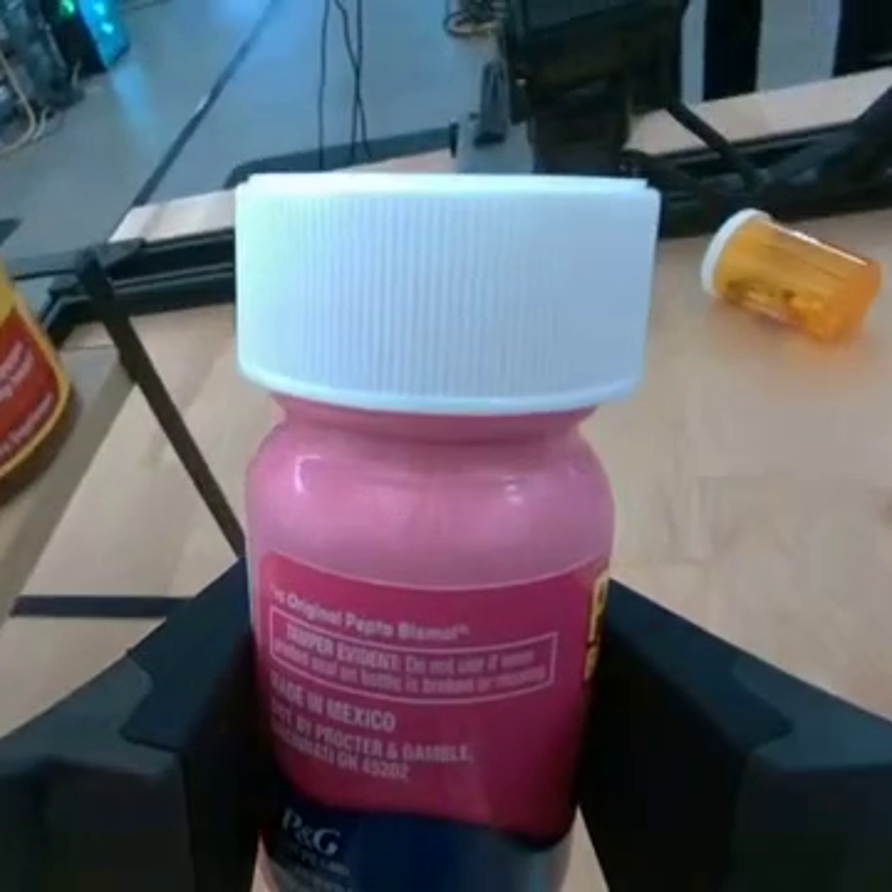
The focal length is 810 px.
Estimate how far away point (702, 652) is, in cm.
7.5
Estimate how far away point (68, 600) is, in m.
0.386
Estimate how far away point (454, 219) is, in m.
0.061
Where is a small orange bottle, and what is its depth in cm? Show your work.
Pixel: (774, 271)
Opposite edges: (713, 243), (865, 308)
Size in pixels = √((865 − 713)² + (308 − 243)²) = 165 px
Real size ≈ 7.5 cm
Distance from the camera = focal length × real size / size in pixels = 810 × 7.5 / 165 = 36.8 cm
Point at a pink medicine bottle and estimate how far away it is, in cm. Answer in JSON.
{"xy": [444, 293], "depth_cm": 6.3}
